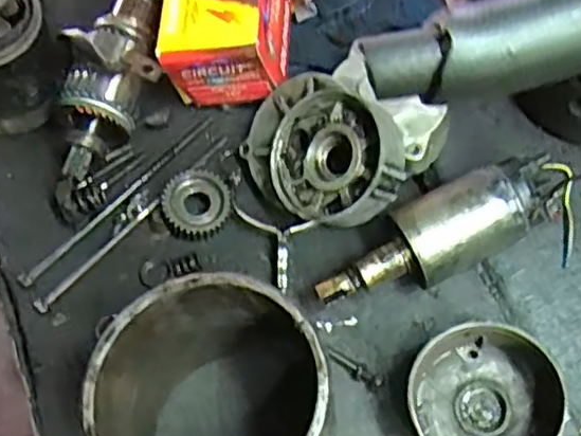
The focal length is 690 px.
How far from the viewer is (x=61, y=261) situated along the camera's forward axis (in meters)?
0.45

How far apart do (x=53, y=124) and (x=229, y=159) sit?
0.423 feet

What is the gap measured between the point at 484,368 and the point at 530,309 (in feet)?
0.17

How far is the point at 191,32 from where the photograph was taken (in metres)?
0.44

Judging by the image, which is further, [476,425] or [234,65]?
[234,65]

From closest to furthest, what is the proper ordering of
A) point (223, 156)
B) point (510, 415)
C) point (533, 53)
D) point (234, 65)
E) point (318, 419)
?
point (533, 53) → point (318, 419) → point (510, 415) → point (234, 65) → point (223, 156)

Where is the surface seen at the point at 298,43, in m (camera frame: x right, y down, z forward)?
(0.006, -0.127, 0.508)

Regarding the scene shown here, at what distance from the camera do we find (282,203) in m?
0.45

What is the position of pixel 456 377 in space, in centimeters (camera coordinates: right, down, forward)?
(9.7, 9.3, 39.9)

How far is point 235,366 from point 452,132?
21.1cm

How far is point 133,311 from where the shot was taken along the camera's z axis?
1.066 feet

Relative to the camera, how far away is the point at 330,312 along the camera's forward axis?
1.428 ft

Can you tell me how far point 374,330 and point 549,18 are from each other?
0.25 m

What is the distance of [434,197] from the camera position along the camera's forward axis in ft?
1.34

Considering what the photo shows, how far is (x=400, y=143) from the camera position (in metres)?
0.42

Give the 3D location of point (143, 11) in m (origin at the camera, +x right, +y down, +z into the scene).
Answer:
(-0.105, -0.148, 0.503)

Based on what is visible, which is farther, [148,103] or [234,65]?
[148,103]

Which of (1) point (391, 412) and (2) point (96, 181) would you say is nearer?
(1) point (391, 412)

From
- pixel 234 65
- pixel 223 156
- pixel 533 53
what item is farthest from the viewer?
pixel 223 156

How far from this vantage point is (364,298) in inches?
17.12

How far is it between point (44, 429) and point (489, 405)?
0.27 metres

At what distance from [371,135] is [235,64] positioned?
0.10 meters

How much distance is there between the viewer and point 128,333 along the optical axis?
328mm
